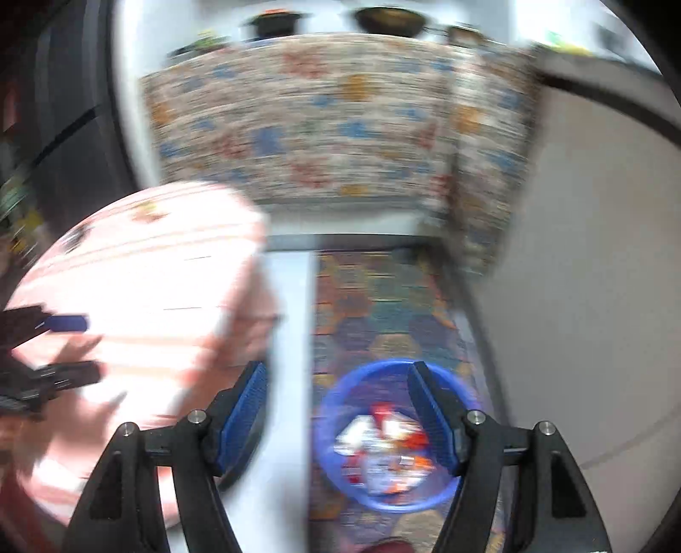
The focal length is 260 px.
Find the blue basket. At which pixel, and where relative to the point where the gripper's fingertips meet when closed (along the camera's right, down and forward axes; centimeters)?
[332, 408], offset (-0.4, 15.0, 27.4)

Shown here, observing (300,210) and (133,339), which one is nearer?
(133,339)

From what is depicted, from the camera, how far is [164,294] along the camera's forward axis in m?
0.220

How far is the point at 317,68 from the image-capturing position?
1.664ft

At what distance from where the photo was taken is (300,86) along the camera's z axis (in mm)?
544

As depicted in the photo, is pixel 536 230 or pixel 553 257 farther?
pixel 536 230

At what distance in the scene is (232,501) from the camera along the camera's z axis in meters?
0.402

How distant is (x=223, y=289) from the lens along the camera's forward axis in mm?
236

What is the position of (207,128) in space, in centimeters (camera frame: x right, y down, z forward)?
(-38.7, -50.6, 61.9)

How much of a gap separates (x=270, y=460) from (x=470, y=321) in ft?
2.105

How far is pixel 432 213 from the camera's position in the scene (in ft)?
2.498

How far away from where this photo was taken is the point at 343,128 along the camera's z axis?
0.645m

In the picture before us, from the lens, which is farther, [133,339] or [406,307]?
[406,307]

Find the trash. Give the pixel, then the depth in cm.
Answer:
[383,443], 46.4 cm

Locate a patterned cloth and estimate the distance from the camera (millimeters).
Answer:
(323,123), 636 millimeters

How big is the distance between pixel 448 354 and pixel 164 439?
2.408 feet

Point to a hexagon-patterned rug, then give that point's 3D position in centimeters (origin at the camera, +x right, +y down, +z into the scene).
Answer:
(383, 306), at (14.9, 3.8, 80.0)

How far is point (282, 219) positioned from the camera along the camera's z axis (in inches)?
35.42

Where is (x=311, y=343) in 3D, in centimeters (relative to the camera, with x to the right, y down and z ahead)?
(-6.2, 13.4, 70.5)

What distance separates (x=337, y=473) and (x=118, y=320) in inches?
12.31

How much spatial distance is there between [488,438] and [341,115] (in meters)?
0.778
